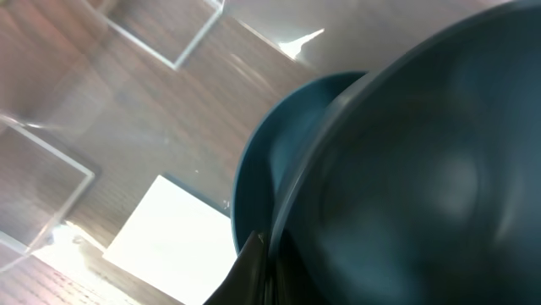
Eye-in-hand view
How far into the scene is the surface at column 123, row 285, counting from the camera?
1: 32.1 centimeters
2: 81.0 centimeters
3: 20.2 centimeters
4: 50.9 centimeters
3: 20.2 centimeters
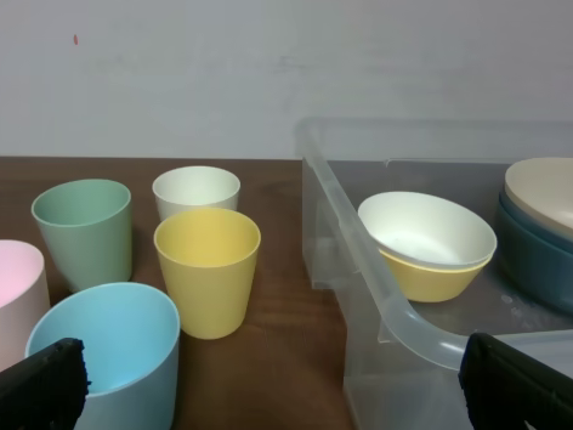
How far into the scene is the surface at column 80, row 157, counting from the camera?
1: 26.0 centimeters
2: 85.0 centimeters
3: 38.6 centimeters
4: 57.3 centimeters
4: 57.3 centimeters
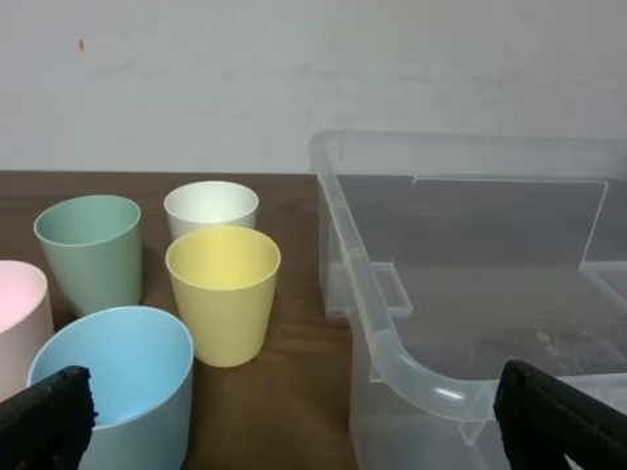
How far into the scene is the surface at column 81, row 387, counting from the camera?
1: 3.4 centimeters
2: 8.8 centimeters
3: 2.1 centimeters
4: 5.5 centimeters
2: 8.8 centimeters
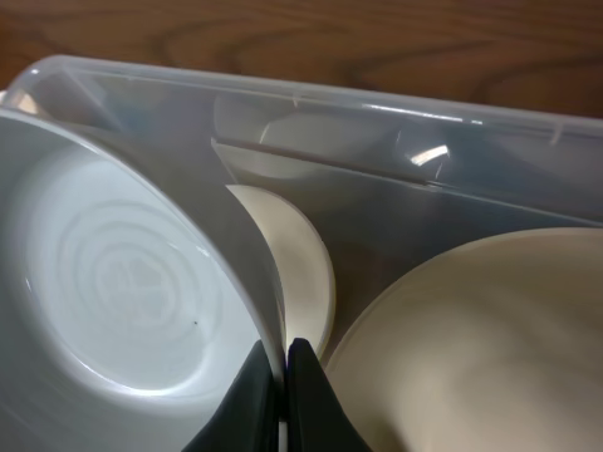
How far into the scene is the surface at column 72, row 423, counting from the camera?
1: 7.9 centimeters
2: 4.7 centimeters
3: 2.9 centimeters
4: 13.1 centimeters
4: 13.1 centimeters
